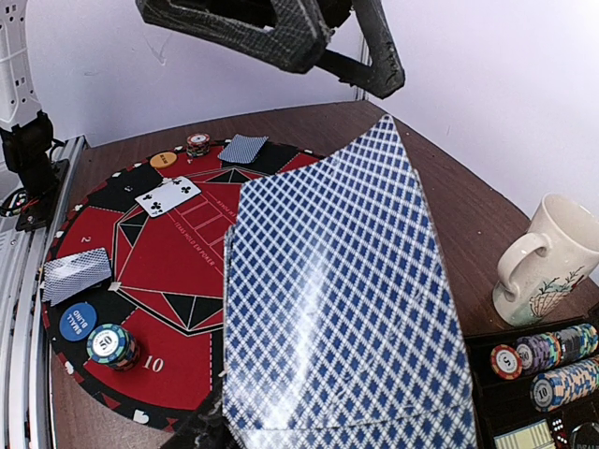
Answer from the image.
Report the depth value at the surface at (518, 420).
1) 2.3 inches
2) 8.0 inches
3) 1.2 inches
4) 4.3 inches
2)
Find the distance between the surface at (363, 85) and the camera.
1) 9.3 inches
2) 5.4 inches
2)
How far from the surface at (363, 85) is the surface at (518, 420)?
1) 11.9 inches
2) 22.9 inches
1)
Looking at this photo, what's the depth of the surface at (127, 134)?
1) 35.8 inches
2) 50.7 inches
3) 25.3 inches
3)
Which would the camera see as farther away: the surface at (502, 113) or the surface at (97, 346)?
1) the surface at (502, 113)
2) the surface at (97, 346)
1)
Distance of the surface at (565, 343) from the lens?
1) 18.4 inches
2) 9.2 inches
2)
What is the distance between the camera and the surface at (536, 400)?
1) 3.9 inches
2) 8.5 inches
2)
